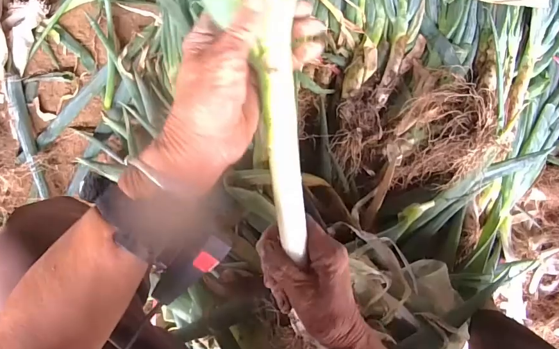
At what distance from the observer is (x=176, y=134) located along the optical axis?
252mm

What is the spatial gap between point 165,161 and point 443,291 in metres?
0.518

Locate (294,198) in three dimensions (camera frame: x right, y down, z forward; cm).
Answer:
(1.2, 2.0, 32.4)

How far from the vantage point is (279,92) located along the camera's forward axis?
0.292 meters

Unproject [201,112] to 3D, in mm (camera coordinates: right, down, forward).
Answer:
(-50, -41, 253)

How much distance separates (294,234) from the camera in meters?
0.335

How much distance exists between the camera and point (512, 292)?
0.878m

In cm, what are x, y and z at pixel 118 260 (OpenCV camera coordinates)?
(-10.5, 5.5, 23.9)

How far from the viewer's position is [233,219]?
59.8cm

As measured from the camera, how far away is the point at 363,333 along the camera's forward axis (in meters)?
0.328

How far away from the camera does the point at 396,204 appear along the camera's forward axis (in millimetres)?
684

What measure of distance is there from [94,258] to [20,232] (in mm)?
116

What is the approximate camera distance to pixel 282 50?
283 millimetres

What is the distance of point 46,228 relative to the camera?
29.0cm
